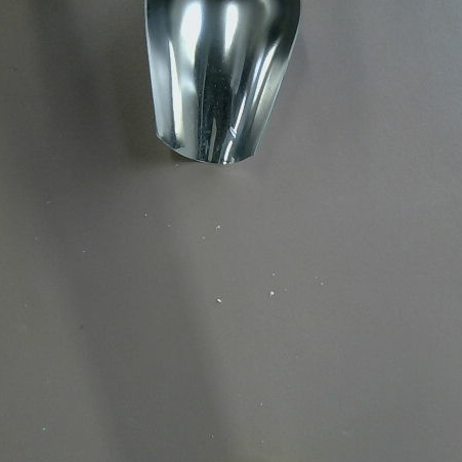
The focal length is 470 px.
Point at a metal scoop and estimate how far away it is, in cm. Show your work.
Pixel: (218, 66)
Edge pixels: (149, 69), (286, 69)
Apparent size = 286 - 149 = 137 px
Physical size: about 8.9 cm
Depth = focal length * physical size / apparent size = 470 * 8.9 / 137 = 30.5 cm
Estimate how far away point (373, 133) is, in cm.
33.7
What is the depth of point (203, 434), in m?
0.37
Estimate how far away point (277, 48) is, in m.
0.31
